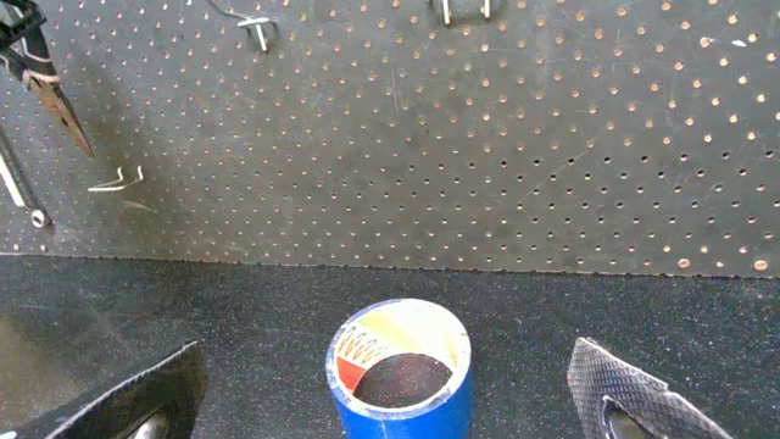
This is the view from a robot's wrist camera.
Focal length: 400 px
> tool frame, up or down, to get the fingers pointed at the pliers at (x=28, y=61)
Up
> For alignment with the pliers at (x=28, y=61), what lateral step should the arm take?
Left 32.0cm
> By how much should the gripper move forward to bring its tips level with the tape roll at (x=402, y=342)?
Roughly 14.0cm
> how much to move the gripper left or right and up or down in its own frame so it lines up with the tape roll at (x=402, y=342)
Right 0.8cm / down 13.8cm
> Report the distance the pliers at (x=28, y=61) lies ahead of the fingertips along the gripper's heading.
Roughly 29.3cm
